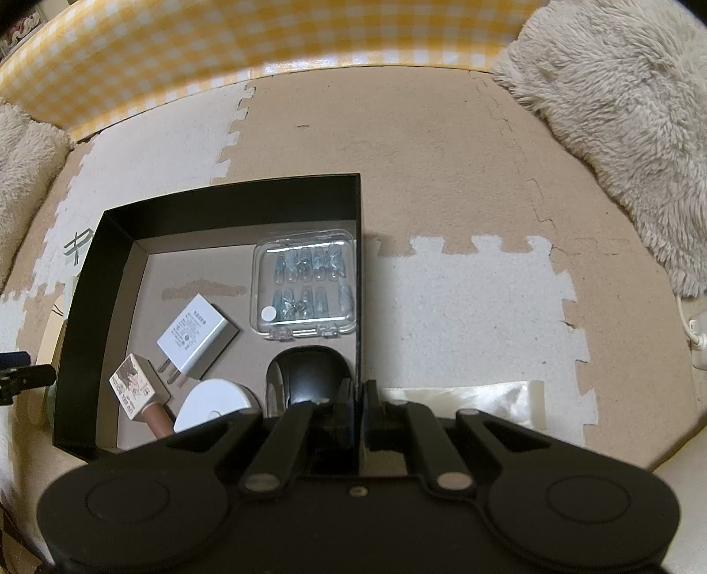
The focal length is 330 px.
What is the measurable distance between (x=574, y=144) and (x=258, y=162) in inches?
12.55

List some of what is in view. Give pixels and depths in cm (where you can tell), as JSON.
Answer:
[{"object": "white charger", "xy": [195, 337], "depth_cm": 19.2}, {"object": "white round puck", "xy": [217, 403], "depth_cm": 18.2}, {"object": "clear case", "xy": [305, 285]}, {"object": "black mouse", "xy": [309, 373], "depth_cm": 17.5}]

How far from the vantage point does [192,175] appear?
28.3cm

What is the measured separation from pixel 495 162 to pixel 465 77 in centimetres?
16.7

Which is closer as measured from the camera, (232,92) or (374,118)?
(374,118)

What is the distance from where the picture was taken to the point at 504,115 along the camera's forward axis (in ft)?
0.969

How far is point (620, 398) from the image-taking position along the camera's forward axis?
18.4cm

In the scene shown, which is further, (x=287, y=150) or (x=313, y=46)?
(x=313, y=46)

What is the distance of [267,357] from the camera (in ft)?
0.685

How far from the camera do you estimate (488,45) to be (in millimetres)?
303

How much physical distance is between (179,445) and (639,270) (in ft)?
1.129

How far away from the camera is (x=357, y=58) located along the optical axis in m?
0.335

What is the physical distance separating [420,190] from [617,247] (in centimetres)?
19.2

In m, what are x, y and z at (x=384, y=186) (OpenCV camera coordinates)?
(0.019, -0.099, 0.259)

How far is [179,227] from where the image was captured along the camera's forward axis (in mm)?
216

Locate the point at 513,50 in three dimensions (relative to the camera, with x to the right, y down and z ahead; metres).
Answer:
(0.187, -0.314, 0.280)

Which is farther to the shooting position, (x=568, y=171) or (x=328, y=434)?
(x=568, y=171)

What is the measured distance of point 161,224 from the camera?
0.690 ft
